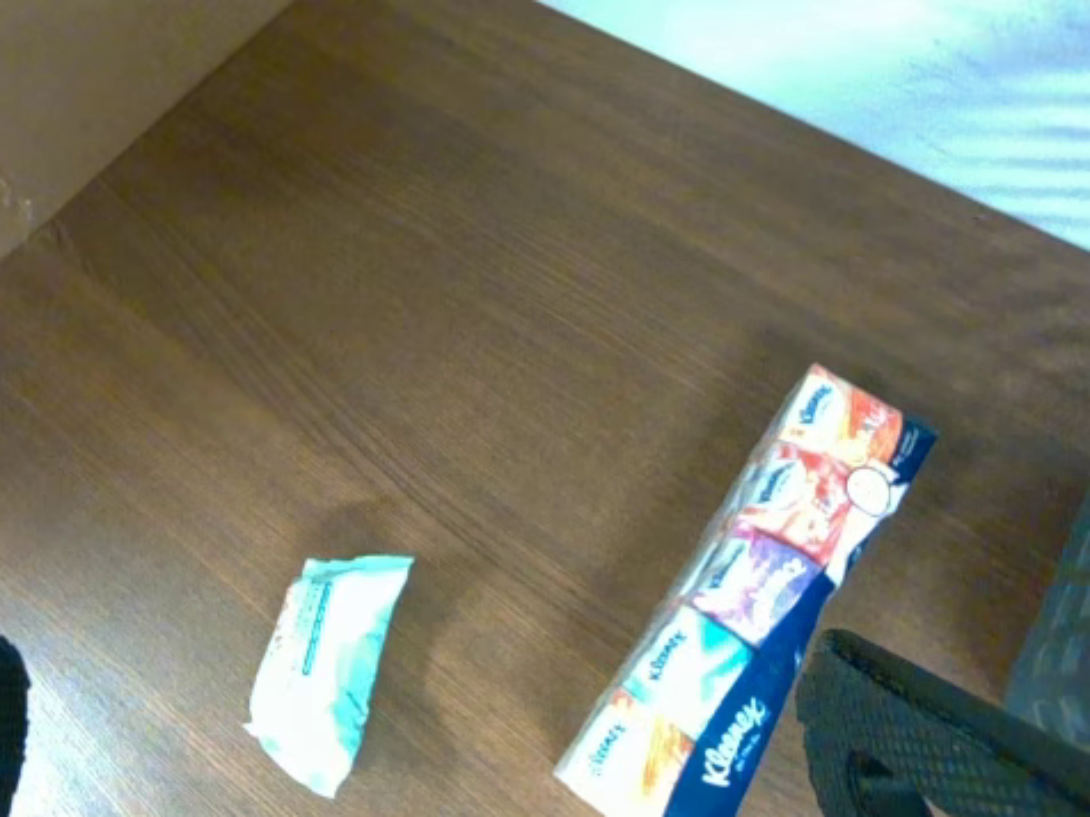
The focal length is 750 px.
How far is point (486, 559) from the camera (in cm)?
44.7
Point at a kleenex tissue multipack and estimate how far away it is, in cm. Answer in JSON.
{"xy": [749, 607], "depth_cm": 36.6}
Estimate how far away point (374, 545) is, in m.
0.455
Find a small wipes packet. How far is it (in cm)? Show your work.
Pixel: (330, 671)
Edges: (289, 775), (351, 559)
Span in pixels = sqrt((351 - 289)^2 + (775 - 559)^2) = 225 px
True span ≈ 11.3 cm
Depth = focal length * true span / span in pixels = 750 * 11.3 / 225 = 37.7 cm
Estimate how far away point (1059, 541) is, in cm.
42.6
